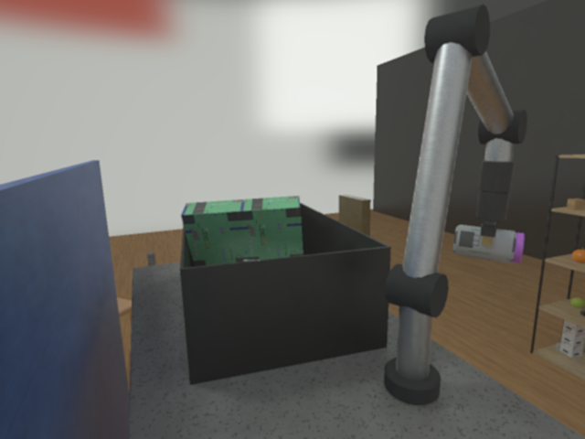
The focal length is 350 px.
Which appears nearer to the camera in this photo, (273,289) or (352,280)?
(273,289)

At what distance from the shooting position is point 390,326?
2.737 feet

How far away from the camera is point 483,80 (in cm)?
62.1

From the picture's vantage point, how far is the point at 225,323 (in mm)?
636

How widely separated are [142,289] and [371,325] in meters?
0.715

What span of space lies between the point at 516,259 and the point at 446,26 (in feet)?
1.731

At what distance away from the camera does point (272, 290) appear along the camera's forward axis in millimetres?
649

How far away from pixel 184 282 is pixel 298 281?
0.668 ft

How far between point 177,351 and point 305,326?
284 millimetres

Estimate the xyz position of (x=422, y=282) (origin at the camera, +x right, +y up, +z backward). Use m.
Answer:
(0.202, -0.097, -0.548)

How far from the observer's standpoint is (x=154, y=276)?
1.186m

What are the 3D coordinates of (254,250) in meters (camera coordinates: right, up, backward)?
(-0.095, -0.077, -0.890)

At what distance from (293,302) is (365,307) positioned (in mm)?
152

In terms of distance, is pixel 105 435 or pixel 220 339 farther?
pixel 105 435

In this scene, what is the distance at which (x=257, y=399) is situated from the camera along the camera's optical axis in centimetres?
60.1

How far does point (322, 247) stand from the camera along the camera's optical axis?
3.514 ft

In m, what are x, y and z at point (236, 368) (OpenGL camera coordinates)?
(-0.105, -0.276, -0.659)

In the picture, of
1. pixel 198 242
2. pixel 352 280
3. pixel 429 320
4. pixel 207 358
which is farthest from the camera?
pixel 198 242

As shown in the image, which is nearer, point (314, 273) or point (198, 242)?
point (314, 273)

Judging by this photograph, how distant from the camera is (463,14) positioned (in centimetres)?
53.3

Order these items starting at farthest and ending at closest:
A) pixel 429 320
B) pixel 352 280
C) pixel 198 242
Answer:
pixel 198 242, pixel 352 280, pixel 429 320

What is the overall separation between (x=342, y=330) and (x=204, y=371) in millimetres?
273

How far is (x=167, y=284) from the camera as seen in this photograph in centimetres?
111.2
